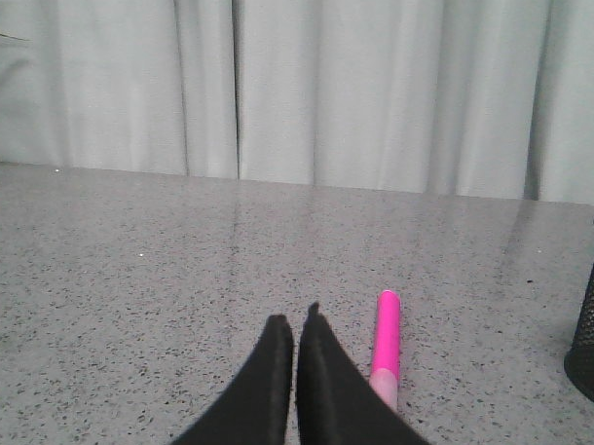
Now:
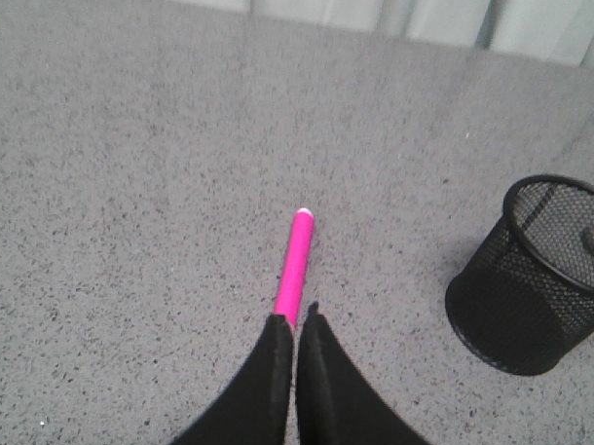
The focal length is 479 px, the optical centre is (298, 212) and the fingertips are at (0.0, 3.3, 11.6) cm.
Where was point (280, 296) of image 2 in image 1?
[376, 362]
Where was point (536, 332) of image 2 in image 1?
out of view
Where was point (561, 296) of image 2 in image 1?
out of view
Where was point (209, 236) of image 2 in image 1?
[294, 316]
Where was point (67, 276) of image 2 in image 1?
[158, 343]
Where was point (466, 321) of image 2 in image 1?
out of view
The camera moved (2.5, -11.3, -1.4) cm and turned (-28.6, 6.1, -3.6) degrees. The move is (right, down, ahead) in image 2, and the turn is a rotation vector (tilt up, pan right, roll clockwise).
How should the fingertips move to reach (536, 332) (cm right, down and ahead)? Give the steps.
In image 1: out of view, so can't triangulate
Depth ≈ 27.7 cm
Right of the camera ≈ 13.6 cm
Down from the camera ≈ 6.9 cm
From the fingertips = (right, down, depth) - fingertips = (13.6, 6.9, 27.7) - (0.0, 3.3, 11.6) = (13.6, 3.6, 16.1) cm
Between the fingers? no
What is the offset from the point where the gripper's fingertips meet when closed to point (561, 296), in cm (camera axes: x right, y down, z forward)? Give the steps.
In image 1: out of view, so can't triangulate
Depth ≈ 25.2 cm
Right of the camera = (x - centre x) * depth / focal length = (561 - 298) * 25.2 / 479 = 13.8 cm
Down from the camera = (y - centre y) * depth / focal length = (296 - 212) * 25.2 / 479 = 4.4 cm
From the fingertips = (right, down, depth) - fingertips = (13.8, 4.4, 25.2) - (0.0, 3.3, 11.6) = (13.8, 1.1, 13.6) cm
Between the fingers? no
